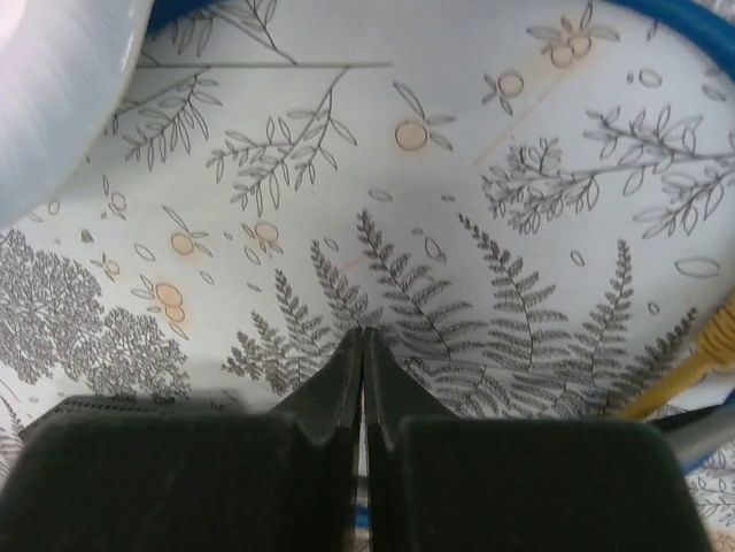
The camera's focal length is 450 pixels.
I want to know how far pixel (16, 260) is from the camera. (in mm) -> Maybe 181 millimetres.
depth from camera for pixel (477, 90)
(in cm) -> Maybe 11.2 centimetres.
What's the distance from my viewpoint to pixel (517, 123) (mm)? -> 113 millimetres, roughly.
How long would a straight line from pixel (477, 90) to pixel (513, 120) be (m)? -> It comes to 0.012 metres.
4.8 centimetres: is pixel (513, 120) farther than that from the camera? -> yes
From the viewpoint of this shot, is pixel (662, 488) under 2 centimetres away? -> no
